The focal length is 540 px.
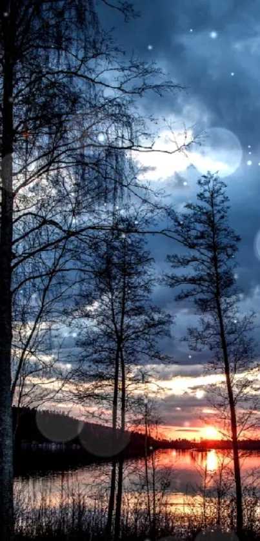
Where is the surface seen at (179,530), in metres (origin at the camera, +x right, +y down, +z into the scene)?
(1.22, 6.48, 13.33)

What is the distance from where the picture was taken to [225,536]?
12859 millimetres

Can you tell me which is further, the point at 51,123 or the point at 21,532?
the point at 21,532

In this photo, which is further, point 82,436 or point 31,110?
point 82,436

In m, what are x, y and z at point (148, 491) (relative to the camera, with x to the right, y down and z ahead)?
(0.42, 5.19, 12.58)

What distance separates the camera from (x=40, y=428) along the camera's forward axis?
74.8 m

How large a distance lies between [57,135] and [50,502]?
1053cm

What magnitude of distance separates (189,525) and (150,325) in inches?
283

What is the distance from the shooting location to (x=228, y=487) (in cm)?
1444

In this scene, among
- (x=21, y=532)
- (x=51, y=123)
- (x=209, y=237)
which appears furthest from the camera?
(x=209, y=237)

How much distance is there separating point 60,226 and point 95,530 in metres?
9.09

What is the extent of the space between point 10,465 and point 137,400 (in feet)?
40.4

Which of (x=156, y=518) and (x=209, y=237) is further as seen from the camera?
(x=209, y=237)

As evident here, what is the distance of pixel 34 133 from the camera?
647 centimetres

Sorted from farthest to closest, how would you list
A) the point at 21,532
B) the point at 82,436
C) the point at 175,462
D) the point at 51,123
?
the point at 82,436
the point at 175,462
the point at 21,532
the point at 51,123

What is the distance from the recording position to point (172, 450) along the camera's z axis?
17484 mm

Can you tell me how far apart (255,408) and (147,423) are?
12.6ft

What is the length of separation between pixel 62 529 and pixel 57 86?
9.74m

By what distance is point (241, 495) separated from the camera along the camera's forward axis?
15164 millimetres

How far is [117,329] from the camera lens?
18812mm

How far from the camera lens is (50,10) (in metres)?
6.98

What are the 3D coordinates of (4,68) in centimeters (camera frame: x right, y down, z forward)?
(-160, -257, 681)

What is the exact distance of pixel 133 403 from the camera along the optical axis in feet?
60.2
